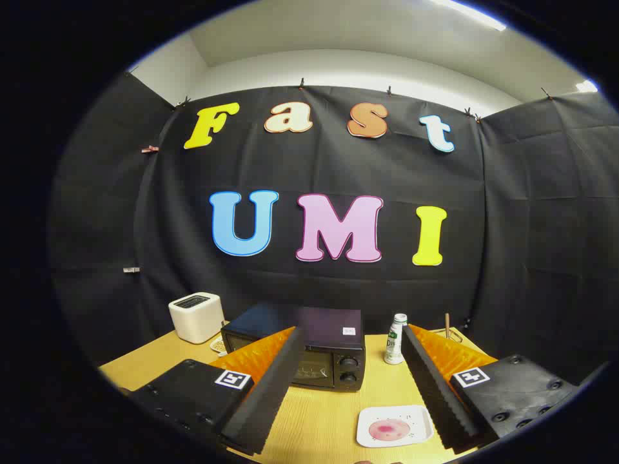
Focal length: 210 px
Operator: Say the depth of the point at 295,315. In m, please. Number only.
Robot: 0.514
Operator: depth check: the point at 305,375 vs the point at 240,298, which is farther
Robot: point at 240,298
Operator: What depth does the camera see the point at 323,361 at? In m, please. Number only.
Robot: 0.352
Operator: Depth estimate for the point at 352,89, please. In m, please. Number only.
Robot: 0.920
Operator: How far does the camera sit from the point at 376,187? In m, please. Number only.
Robot: 0.863
Operator: How far do you reckon the point at 376,187 is from the point at 323,361? In m, please. Number only.
Robot: 0.780
Operator: For this image, determine the depth of the point at 329,87. In m, please. Number only.
Robot: 0.917
